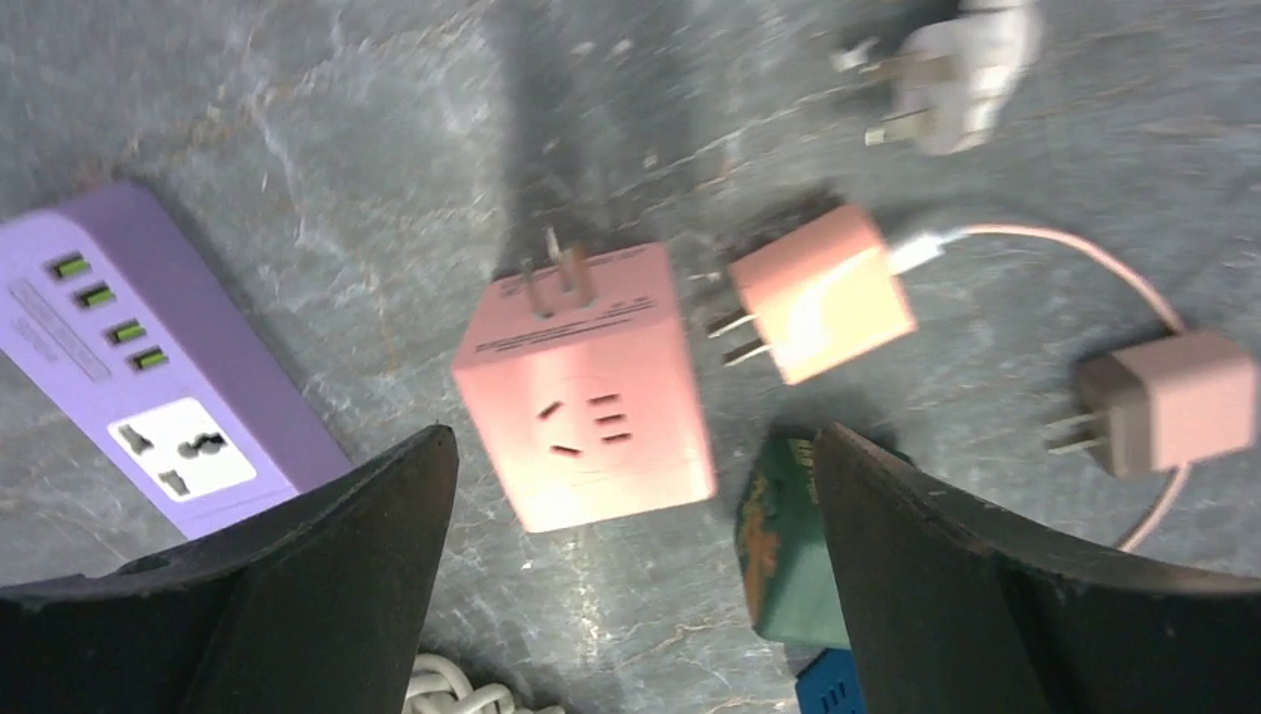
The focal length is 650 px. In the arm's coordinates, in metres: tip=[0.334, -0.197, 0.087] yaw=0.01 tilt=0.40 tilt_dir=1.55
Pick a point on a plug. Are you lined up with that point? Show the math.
Plug: pixel (1166, 393)
Spot straight below the gripper: (631, 398)
Offset right in the image: about 0.176 m
Offset up in the image: about -0.022 m
Image right, in the arm's axes = (cos(yaw), sin(yaw)) = (cos(0.01), sin(0.01)) = (1.000, 0.010)
Image up, in the arm's axes = (-sin(yaw), cos(yaw)) = (-0.010, 1.000)
Move = offset right * image right + offset up * image up = 0.176 * (1.000, 0.010) + (-0.022) * (-0.010, 1.000) = (0.176, -0.020) m
New position = tip + move = (0.334, -0.197) + (0.176, -0.020) = (0.510, -0.217) m
Length of the move = sqrt(0.176^2 + (-0.020)^2) = 0.177 m
Lined up (within 0.02 m)? 0.177 >= 0.02, so no
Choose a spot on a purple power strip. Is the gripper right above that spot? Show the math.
Purple power strip: pixel (128, 335)
Spot straight below the gripper: (631, 398)
Offset right in the image: about -0.148 m
Offset up in the image: about 0.006 m
Image right, in the arm's axes = (cos(yaw), sin(yaw)) = (cos(0.01), sin(0.01)) = (1.000, 0.010)
Image up, in the arm's axes = (-sin(yaw), cos(yaw)) = (-0.010, 1.000)
Move = offset right * image right + offset up * image up = -0.148 * (1.000, 0.010) + 0.006 * (-0.010, 1.000) = (-0.148, 0.005) m
New position = tip + move = (0.334, -0.197) + (-0.148, 0.005) = (0.186, -0.192) m
Length of the move = sqrt((-0.148)^2 + 0.005^2) = 0.148 m
Lined up (within 0.02 m)? 0.148 >= 0.02, so no
